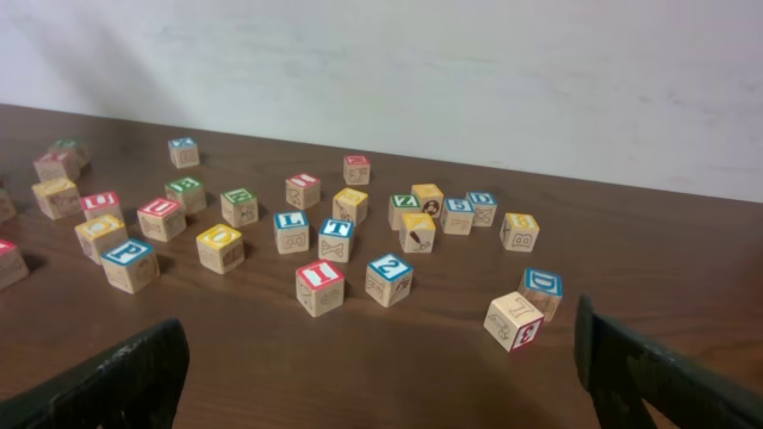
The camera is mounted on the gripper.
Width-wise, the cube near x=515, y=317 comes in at 45 mm.
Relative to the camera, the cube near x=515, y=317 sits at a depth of 297 mm.
